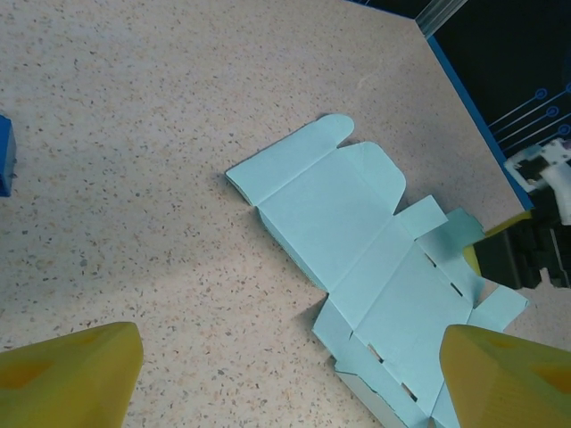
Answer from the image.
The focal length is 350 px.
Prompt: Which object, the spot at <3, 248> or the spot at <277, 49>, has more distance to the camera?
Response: The spot at <277, 49>.

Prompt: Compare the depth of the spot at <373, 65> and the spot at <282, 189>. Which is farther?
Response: The spot at <373, 65>.

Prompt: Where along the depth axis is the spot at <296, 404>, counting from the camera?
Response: 0.257 meters.

